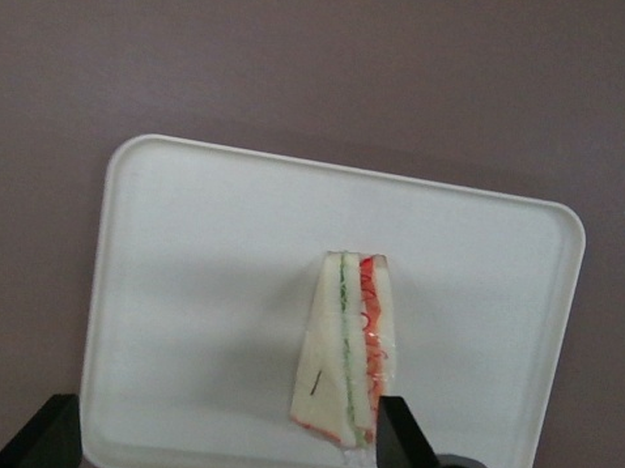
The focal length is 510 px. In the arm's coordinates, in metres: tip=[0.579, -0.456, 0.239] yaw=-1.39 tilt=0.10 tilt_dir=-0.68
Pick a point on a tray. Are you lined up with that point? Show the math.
Tray: at (216, 238)
Going straight down, the gripper lands at: (231, 275)
Offset right in the picture ~ -0.011 m
Offset up in the picture ~ 0.029 m
Picture right, in the arm's axes = (cos(yaw), sin(yaw)) = (cos(-1.39), sin(-1.39)) = (0.180, -0.984)
Picture up, in the arm's axes = (-sin(yaw), cos(yaw)) = (0.984, 0.180)
Move = offset right * picture right + offset up * picture up = -0.011 * (0.180, -0.984) + 0.029 * (0.984, 0.180) = (0.027, 0.016) m
Target = tip + move = (0.579, -0.456) + (0.027, 0.016) = (0.606, -0.440) m
Length of the move = sqrt(0.027**2 + 0.016**2) = 0.031 m
Lined up (within 0.02 m)? 0.031 >= 0.02, so no
